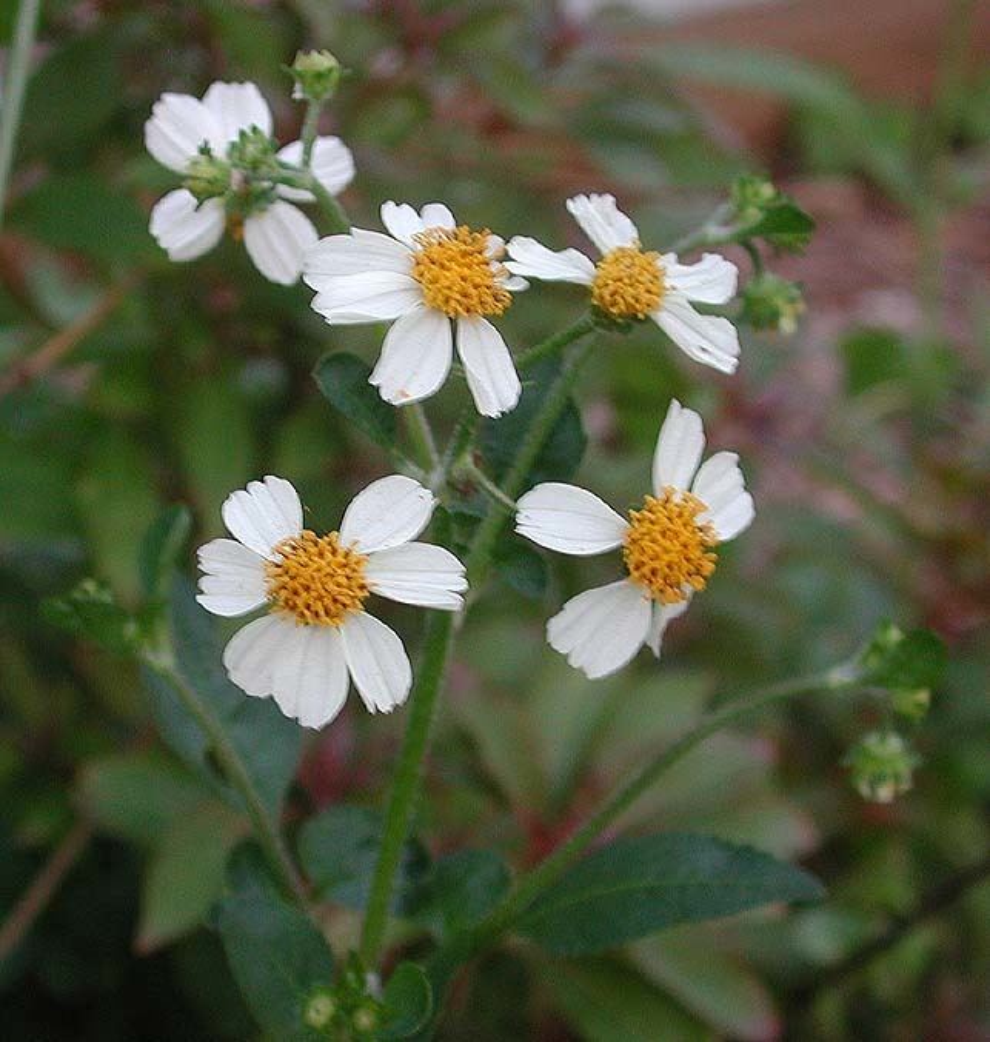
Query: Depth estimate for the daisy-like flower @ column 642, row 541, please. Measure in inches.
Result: It's roughly 8.9 in from the lens.
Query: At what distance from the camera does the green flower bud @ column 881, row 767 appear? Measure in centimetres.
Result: About 25.8 cm from the camera.
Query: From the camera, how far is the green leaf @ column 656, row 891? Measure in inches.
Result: About 9.6 in from the camera.
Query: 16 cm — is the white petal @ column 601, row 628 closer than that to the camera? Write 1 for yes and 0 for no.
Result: 0
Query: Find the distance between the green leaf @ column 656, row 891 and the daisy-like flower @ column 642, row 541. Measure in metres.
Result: I'd say 0.042 m.
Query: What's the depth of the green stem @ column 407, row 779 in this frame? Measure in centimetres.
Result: The camera is 23.6 cm from the green stem @ column 407, row 779.
